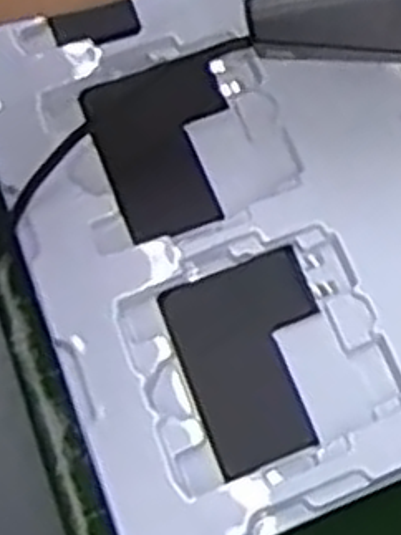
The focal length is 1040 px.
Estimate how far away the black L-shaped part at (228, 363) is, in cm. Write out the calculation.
Opposite edges: (225, 268), (293, 453)
True size ≈ 7.7 cm
Apparent size = √((293 − 225)² + (453 − 268)²) = 197 px
Distance = focal length × true size ÷ apparent size = 1040 × 7.7 ÷ 197 = 40.6 cm
